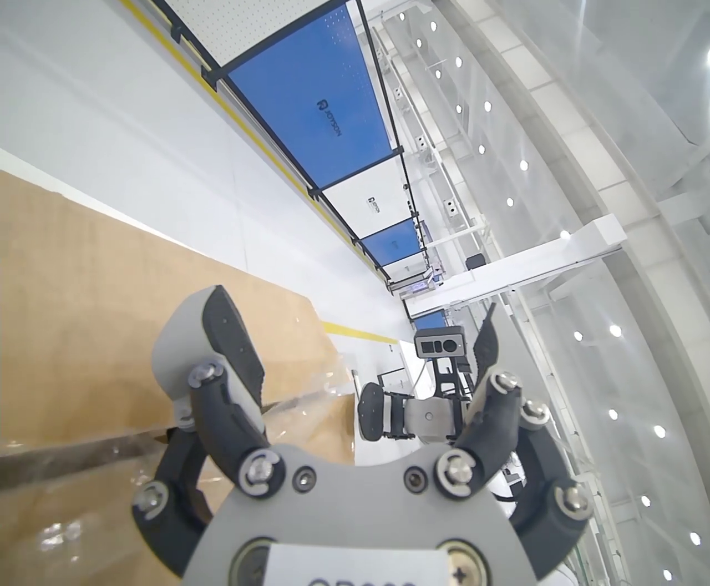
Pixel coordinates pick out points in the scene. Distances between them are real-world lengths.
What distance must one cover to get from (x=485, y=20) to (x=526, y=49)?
1150 mm

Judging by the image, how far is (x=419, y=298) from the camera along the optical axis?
591.4 centimetres

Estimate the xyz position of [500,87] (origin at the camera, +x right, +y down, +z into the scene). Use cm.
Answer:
(283.5, -424.9, 521.5)

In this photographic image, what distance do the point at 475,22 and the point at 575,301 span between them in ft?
20.204

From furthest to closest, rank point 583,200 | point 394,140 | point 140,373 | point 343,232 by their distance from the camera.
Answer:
point 583,200 → point 343,232 → point 394,140 → point 140,373

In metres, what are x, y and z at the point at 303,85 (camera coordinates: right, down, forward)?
(-0.450, -1.573, 1.941)

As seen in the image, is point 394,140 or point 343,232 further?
point 343,232

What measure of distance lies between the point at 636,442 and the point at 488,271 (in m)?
4.366

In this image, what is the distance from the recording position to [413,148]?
20.374 feet

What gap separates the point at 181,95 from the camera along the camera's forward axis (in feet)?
4.617

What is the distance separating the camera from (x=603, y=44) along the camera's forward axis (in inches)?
136.14

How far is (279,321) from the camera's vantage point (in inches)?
10.23

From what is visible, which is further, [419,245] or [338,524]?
[419,245]

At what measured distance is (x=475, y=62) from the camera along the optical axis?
5429 mm

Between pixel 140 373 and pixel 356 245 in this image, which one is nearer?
pixel 140 373

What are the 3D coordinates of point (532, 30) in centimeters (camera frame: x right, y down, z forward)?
(317.7, -492.3, 447.3)

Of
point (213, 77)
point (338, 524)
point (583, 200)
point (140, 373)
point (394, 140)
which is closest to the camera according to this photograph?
point (338, 524)

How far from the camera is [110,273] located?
0.129m

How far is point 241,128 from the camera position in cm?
194.9

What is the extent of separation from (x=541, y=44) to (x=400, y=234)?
4.515 m

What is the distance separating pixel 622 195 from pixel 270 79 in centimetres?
532.2

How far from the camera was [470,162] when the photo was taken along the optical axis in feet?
20.917

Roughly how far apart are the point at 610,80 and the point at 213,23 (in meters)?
5.472
